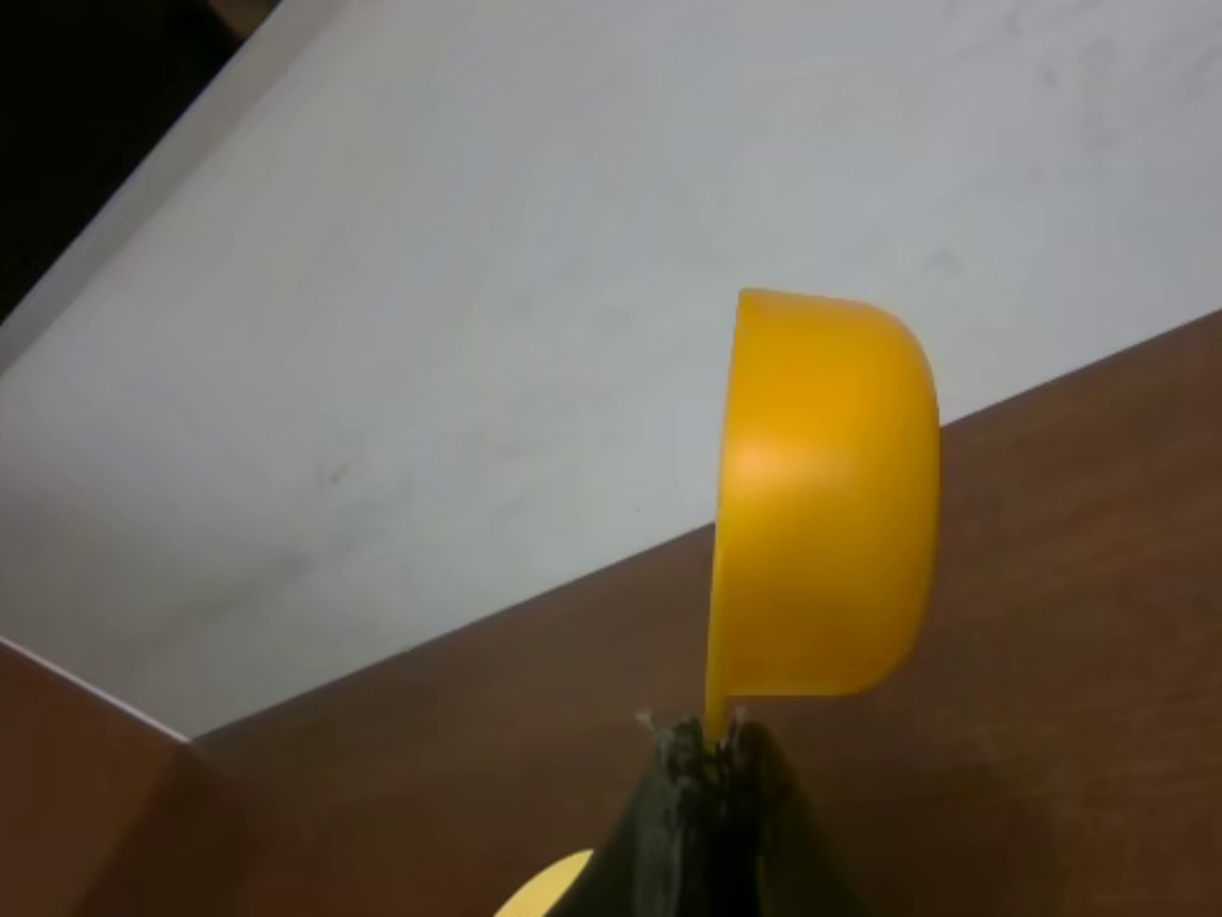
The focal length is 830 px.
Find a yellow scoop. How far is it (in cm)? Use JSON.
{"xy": [828, 472], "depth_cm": 9.2}
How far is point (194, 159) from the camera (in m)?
0.472
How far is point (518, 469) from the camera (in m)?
0.581
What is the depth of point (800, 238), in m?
0.443
